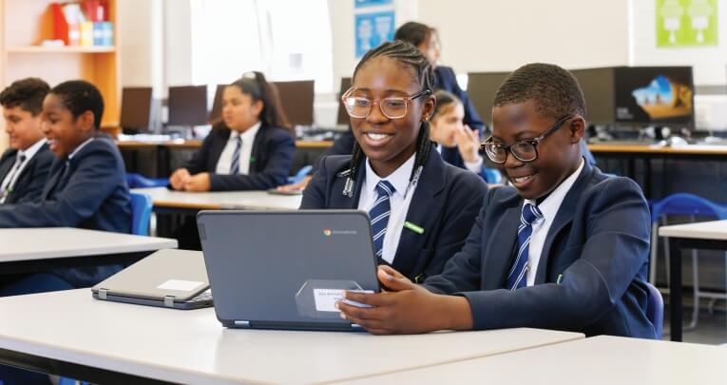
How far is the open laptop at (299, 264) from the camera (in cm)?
164.5
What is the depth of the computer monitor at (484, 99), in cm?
689.5
